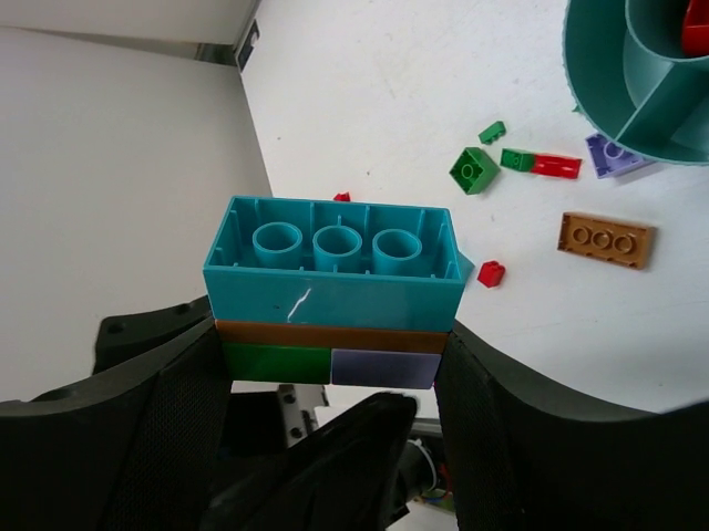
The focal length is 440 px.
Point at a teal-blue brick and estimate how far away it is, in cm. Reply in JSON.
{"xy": [410, 288], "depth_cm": 10.9}
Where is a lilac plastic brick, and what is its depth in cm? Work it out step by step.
Pixel: (356, 367)
Edge pixels: (332, 366), (436, 372)
Size in the image = √((436 - 332)² + (372 - 366)²) = 104 px
Real size ≈ 3.1 cm
Depth = focal length × real size / size in the image = 440 × 3.1 / 104 = 13.1 cm
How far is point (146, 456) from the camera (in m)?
0.08
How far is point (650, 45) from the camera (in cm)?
19.3
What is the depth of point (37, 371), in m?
0.62
